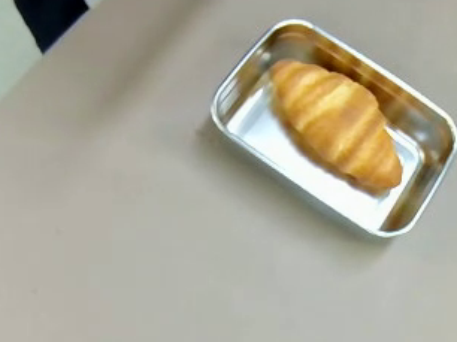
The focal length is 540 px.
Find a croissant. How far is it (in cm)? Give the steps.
Position in the image: (335, 117)
Edges: (270, 77), (401, 164)
Size in the image = sqrt((401 - 270)^2 + (164 - 77)^2) = 157 px
Actual size ≈ 13.5 cm
Distance = focal length * actual size / size in the image = 540 * 13.5 / 157 = 46.4 cm
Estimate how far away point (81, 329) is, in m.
0.41
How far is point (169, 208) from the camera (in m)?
0.44
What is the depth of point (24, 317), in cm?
40.0
